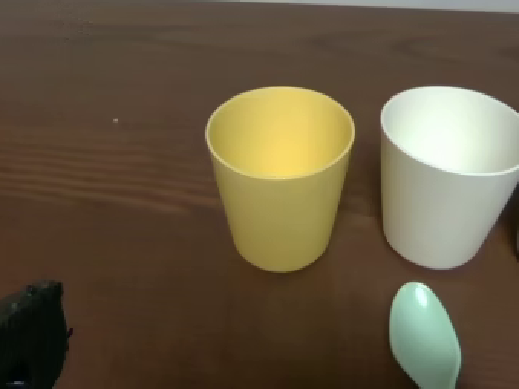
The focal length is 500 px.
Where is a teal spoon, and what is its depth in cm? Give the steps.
Position in the image: (423, 339)
Edge pixels: (393, 354), (456, 333)
Span in the image = √((456 - 393)² + (354 - 333)²) = 66 px
Actual span ≈ 3.3 cm
Depth = focal length · actual span / span in the image = 500 · 3.3 / 66 = 25.0 cm
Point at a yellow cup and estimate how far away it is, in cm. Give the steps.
Position in the image: (280, 127)
Edge pixels: (250, 263), (290, 88)
Span in the image = √((290 - 250)² + (263 - 88)²) = 180 px
Actual span ≈ 10.1 cm
Depth = focal length · actual span / span in the image = 500 · 10.1 / 180 = 28.1 cm
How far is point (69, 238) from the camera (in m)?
0.302
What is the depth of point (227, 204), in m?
0.257
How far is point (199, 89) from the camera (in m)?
0.438
